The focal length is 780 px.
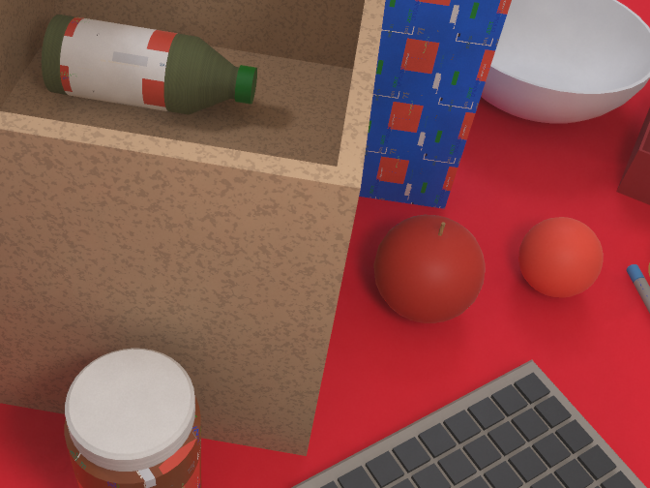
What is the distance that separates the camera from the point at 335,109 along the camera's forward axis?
2.234 feet

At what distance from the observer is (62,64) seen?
0.610 meters

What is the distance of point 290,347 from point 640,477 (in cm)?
24.6

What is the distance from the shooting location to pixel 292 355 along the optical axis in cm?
38.9

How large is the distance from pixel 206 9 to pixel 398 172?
0.247 meters

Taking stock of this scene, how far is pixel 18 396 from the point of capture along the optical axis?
45.4cm

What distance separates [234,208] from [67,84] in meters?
0.366

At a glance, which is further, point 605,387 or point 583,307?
point 583,307

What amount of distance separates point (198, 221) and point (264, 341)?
3.31 inches

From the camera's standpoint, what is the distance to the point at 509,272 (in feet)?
1.902

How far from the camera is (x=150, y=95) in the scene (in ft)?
2.031

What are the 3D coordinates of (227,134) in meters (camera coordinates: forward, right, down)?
(0.644, -0.080, -0.091)

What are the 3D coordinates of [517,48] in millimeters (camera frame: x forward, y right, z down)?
(765, 186, -189)

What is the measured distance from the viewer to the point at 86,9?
27.99 inches

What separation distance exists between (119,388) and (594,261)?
0.331 metres

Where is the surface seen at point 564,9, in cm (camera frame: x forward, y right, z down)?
(75.9, 23.0, -22.5)

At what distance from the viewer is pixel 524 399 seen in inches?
19.32

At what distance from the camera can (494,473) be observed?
0.451m

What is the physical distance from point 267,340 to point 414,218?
0.175 m
